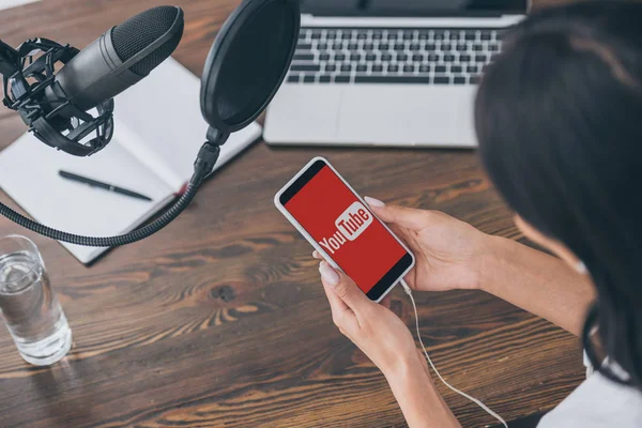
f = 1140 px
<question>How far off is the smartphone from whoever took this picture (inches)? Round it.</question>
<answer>About 47 inches from the camera.</answer>
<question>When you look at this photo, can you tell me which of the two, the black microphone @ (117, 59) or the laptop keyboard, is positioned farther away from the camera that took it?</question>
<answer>The laptop keyboard is farther.</answer>
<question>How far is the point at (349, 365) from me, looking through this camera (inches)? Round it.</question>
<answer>47 inches or so.</answer>
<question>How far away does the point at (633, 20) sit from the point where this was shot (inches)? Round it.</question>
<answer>The depth is 33 inches.</answer>
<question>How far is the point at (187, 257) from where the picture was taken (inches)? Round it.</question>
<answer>It's roughly 49 inches from the lens.</answer>
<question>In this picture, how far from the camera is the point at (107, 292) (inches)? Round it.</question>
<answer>Somewhere near 48 inches.</answer>
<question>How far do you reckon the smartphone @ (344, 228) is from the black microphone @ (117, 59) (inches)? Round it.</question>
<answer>My estimate is 13 inches.</answer>
